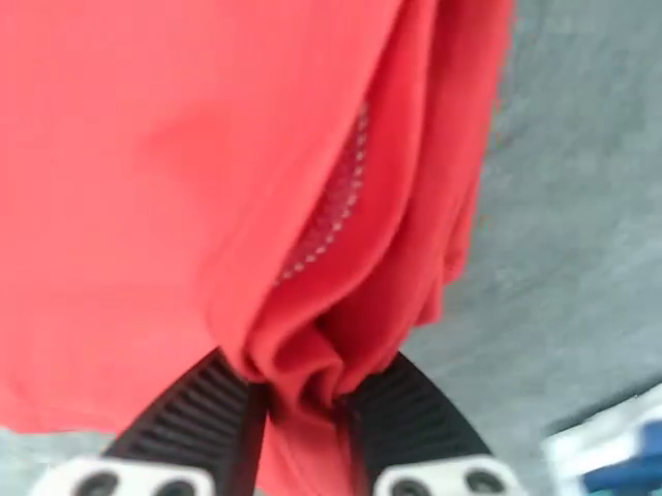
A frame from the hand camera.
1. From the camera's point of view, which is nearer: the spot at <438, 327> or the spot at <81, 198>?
the spot at <81, 198>
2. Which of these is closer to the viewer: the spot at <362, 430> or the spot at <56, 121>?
the spot at <362, 430>
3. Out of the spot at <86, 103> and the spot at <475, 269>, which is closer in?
the spot at <86, 103>
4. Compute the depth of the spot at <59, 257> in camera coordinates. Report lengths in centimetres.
14.9cm
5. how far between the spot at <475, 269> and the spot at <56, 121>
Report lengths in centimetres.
14.1cm
